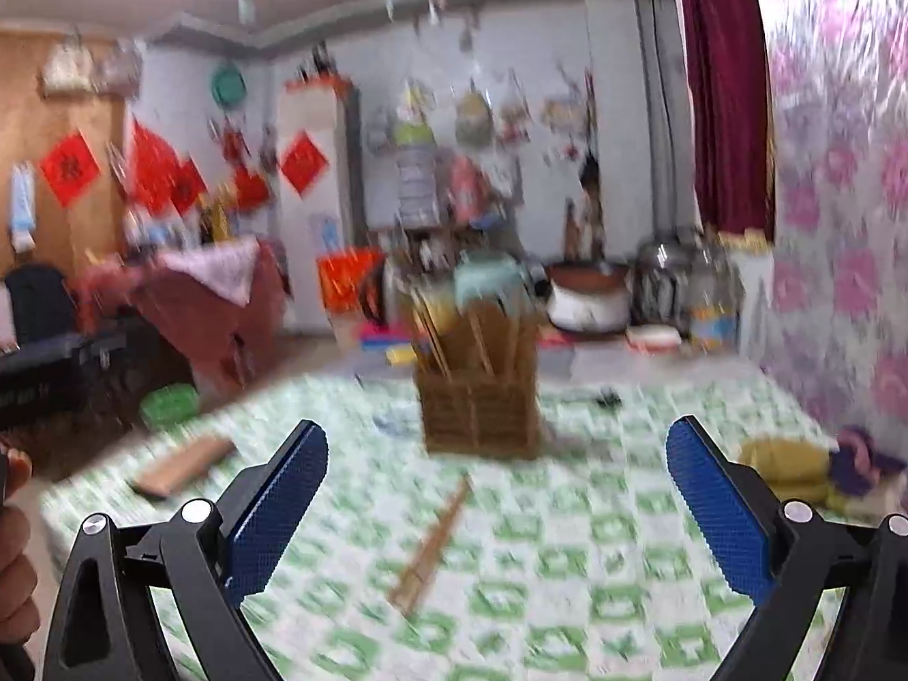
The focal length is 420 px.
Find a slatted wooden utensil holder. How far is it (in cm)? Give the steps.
Pixel: (476, 410)
Endpoints: (475, 317), (477, 454)
Size in the image = sqrt((477 - 475)^2 + (454 - 317)^2) = 137 px
Real size: about 17.6 cm
Distance = focal length * real size / size in the image = 420 * 17.6 / 137 = 54.0 cm
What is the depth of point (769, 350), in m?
0.764
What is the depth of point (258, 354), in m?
2.104
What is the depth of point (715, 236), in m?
0.863
